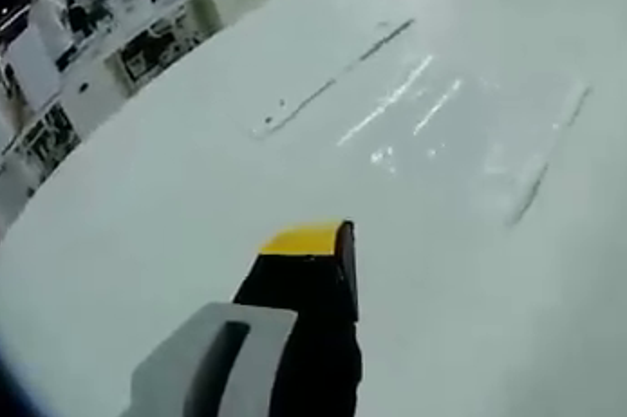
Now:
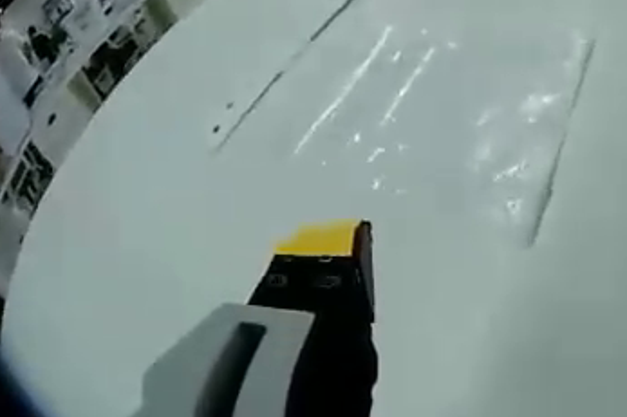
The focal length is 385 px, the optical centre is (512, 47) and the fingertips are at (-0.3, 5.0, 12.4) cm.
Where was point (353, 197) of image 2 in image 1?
[368, 196]
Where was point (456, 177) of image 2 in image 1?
[463, 182]
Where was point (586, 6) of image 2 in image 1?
[598, 58]
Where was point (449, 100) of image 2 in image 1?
[469, 122]
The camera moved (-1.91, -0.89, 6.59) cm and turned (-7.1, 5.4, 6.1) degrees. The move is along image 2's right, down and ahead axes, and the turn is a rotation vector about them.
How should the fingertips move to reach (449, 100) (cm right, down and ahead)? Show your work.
Match in image 1: (469, 122)
Lens distortion: small
Corrected for the turn = (469, 122) rotated by (7.1, -5.4, -6.1) degrees = (439, 80)
Disparity in y = 80 - 100 = -20 px
Pixels from centre = 80 - 47 = 33 px
Depth = (focal length * move down - pixels from centre * move ahead) / disparity = (385 * (-0.89) - 33 * 6.59) / (-20) = (-342.65 - 217.47) / (-20) = -560.12 / (-20) = 28.0 cm
Right of the camera = (x - centre x) * depth / focal length = (449 - 512) * 28.0 / 385 = -4.6 cm
Down from the camera = (y - centre y) * depth / focal length = (100 - 47) * 28.0 / 385 = 3.9 cm
Offset = (right, down, depth) - fingertips = (-4.6, 3.9, 28.0) - (-0.3, 5.0, 12.4) = (-4.3, -1.1, 15.6) cm
Between the fingers? no
